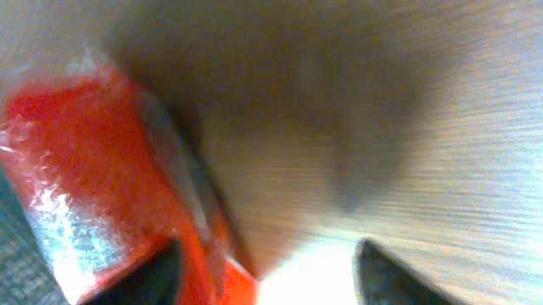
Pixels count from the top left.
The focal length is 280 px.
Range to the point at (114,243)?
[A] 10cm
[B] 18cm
A
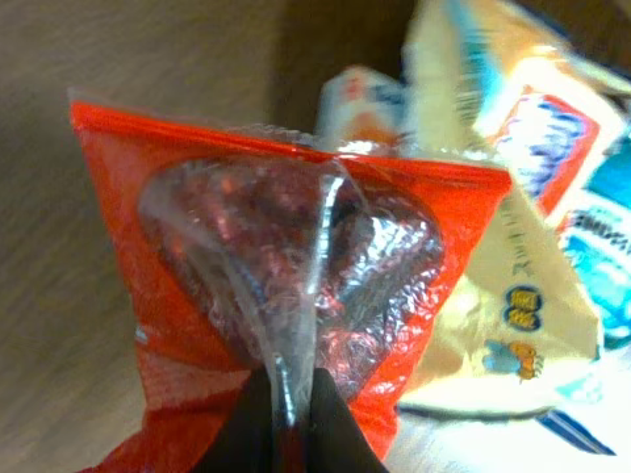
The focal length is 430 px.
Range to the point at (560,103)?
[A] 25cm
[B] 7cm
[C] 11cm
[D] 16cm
D
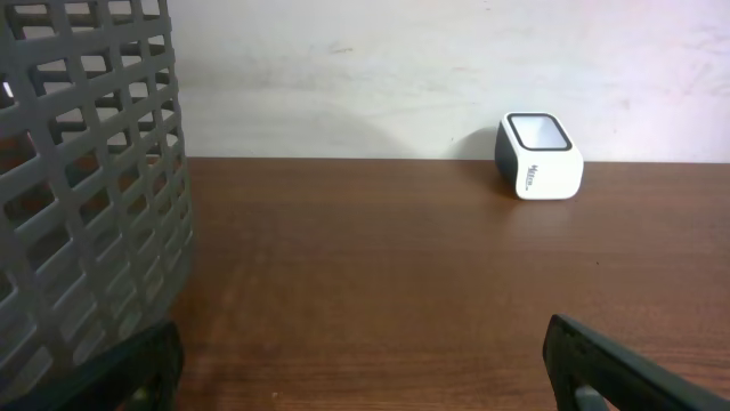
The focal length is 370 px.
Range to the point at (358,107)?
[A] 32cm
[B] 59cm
B
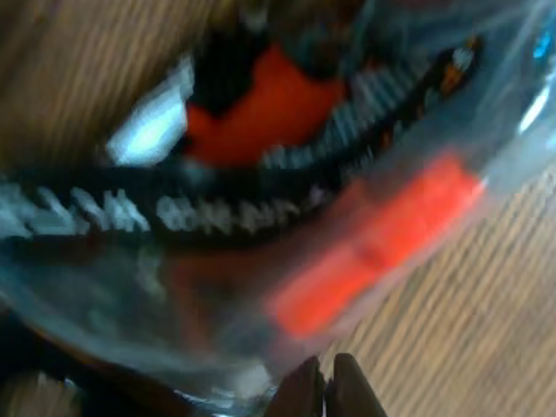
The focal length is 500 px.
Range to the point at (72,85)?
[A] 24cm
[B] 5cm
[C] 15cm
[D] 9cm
D
